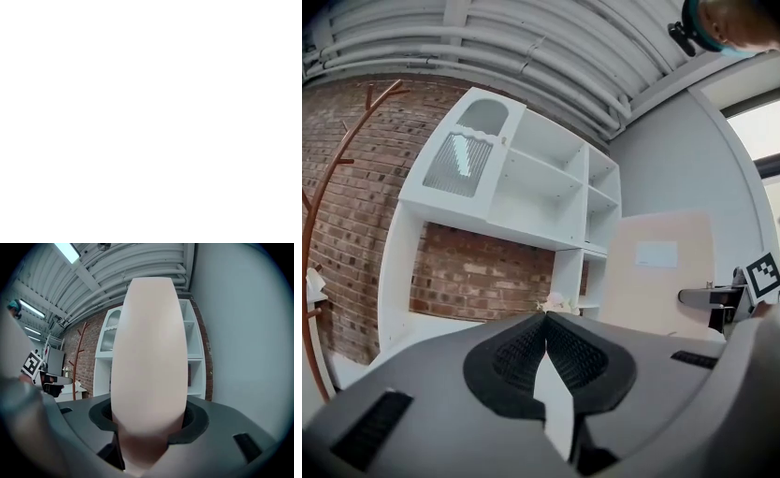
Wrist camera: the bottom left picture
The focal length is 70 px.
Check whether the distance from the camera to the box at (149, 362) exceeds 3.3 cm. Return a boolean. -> True
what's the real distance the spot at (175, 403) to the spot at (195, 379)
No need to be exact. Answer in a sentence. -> The distance of the spot at (175, 403) from the spot at (195, 379) is about 61 cm.
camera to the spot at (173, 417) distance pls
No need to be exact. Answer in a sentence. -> The image puts the spot at (173, 417) at a depth of 5 cm.
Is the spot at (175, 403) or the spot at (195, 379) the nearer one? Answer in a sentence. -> In the comparison between the spot at (175, 403) and the spot at (195, 379), the closer to the camera is the spot at (175, 403).
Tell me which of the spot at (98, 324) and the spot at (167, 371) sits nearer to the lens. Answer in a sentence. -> Of the two, the spot at (98, 324) and the spot at (167, 371), the one nearest the camera is the spot at (167, 371).
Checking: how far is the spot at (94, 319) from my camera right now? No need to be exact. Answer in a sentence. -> Along the camera's viewing axis, the spot at (94, 319) is 127 cm out.
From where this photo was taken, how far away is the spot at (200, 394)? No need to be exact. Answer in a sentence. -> The distance between the lens and the spot at (200, 394) is 40 cm.
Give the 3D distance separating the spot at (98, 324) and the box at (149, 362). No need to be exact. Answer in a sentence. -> A straight line from the spot at (98, 324) to the box at (149, 362) would be 168 cm long.
